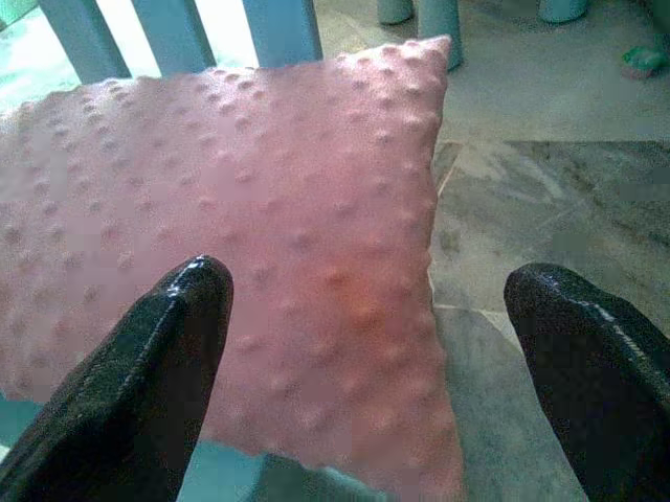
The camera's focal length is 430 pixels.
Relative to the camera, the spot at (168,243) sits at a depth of 169 millimetres.
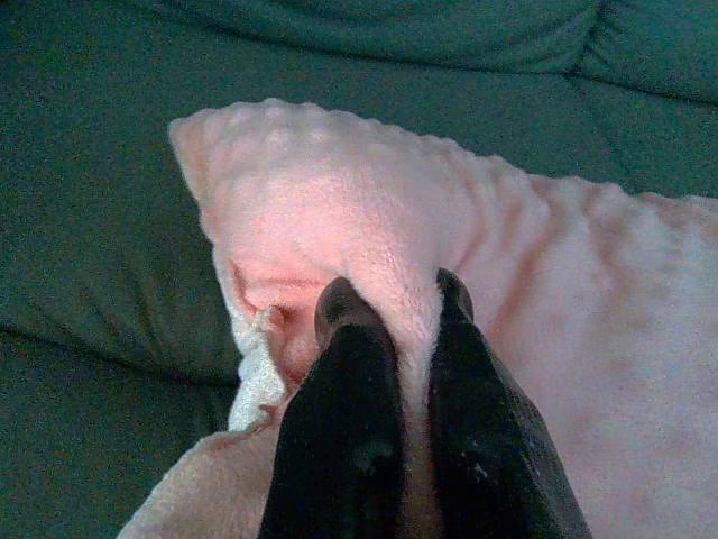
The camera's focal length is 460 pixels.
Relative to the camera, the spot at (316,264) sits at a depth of 101 millimetres.
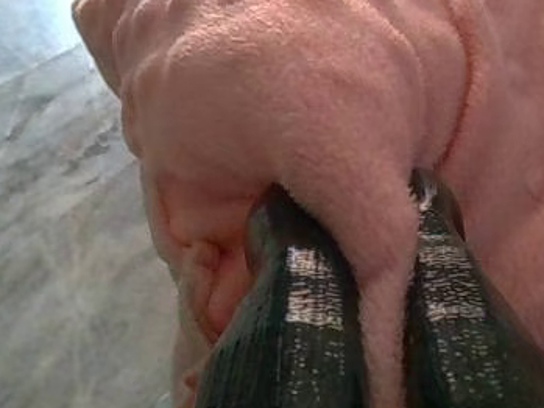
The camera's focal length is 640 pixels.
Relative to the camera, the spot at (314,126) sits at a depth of 79 millimetres.
